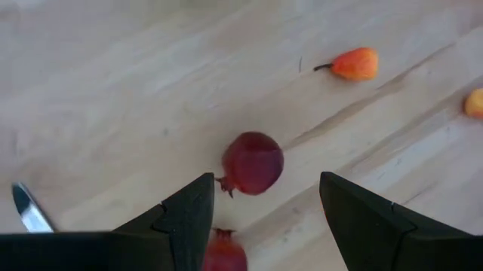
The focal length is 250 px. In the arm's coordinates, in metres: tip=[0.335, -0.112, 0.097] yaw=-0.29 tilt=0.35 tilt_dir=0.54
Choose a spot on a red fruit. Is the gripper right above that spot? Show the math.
Red fruit: pixel (253, 154)
Spot straight below the gripper: (234, 155)
Error right in the image ≈ 0.014 m
Error up in the image ≈ 0.001 m
Image right, in the arm's axes = (cos(yaw), sin(yaw)) = (cos(-0.29), sin(-0.29)) = (0.958, -0.286)
Image up, in the arm's axes = (-sin(yaw), cos(yaw)) = (0.286, 0.958)
Move = error right × image right + error up × image up = 0.014 × (0.958, -0.286) + 0.001 × (0.286, 0.958) = (0.014, -0.003) m
Goal = tip + move = (0.335, -0.112) + (0.014, -0.003) = (0.349, -0.115) m
Length of the move = √(0.014² + (-0.003)²) = 0.014 m
Lined up (within 0.02 m)? 0.014 < 0.02, so yes
